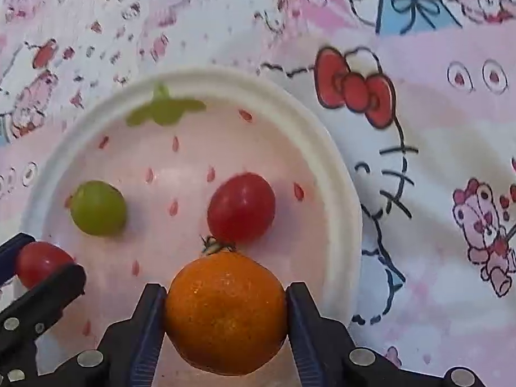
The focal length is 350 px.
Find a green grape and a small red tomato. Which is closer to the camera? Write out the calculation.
Green grape: pixel (98, 207), depth ≈ 18.1 cm
Small red tomato: pixel (241, 207), depth ≈ 15.1 cm
Depths: 15.1 < 18.1
Answer: small red tomato
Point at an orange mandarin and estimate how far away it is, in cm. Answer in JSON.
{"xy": [226, 320], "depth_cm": 10.0}
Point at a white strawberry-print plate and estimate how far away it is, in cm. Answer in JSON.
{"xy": [328, 145], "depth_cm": 14.1}
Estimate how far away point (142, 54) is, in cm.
21.2
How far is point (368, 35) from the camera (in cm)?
14.9
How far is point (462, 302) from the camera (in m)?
0.116
